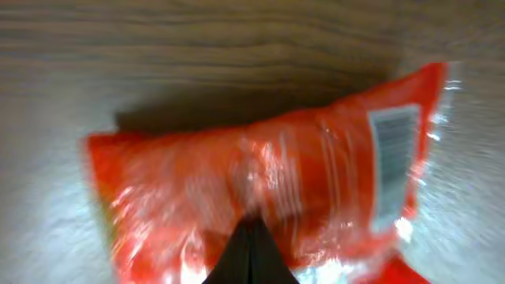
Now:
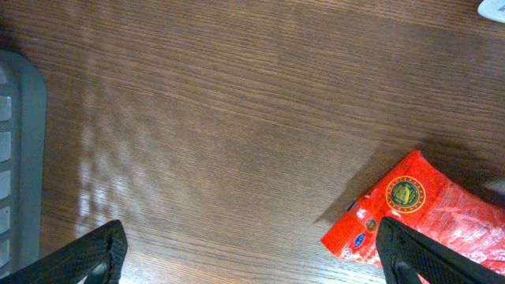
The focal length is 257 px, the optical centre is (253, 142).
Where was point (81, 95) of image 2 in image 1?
out of view
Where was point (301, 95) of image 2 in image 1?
out of view
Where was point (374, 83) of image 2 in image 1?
out of view
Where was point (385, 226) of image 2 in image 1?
on the gripper
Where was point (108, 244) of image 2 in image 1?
on the gripper
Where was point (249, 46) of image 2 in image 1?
out of view
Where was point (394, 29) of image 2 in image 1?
out of view
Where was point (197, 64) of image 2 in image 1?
out of view
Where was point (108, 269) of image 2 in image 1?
on the gripper
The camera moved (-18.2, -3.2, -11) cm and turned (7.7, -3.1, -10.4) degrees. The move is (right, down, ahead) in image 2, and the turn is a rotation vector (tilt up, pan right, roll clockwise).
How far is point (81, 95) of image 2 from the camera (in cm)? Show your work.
Same point in image 1: out of view, so can't triangulate
Depth by eye ≈ 26.2 cm
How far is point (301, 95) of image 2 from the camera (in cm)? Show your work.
Same point in image 1: out of view, so can't triangulate
Depth by eye ≈ 23.2 cm
